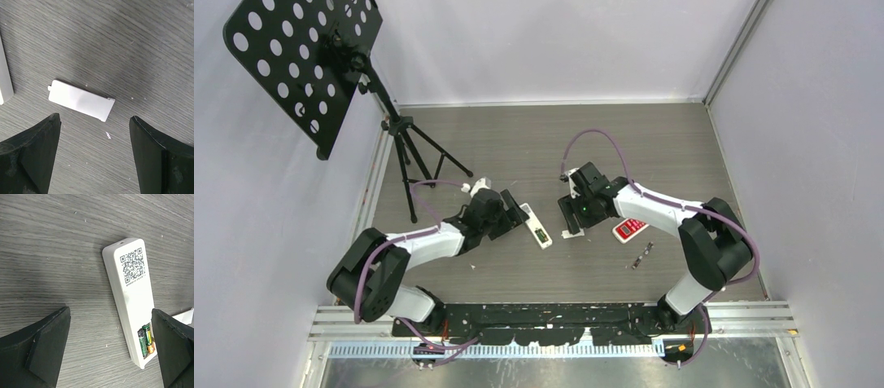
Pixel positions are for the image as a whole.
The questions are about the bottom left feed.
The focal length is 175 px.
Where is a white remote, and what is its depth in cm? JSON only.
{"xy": [130, 295], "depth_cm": 16.3}
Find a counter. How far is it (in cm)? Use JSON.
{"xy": [22, 242], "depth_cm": 11.9}
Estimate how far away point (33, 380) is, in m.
0.08
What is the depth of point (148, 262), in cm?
19.5
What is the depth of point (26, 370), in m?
0.08
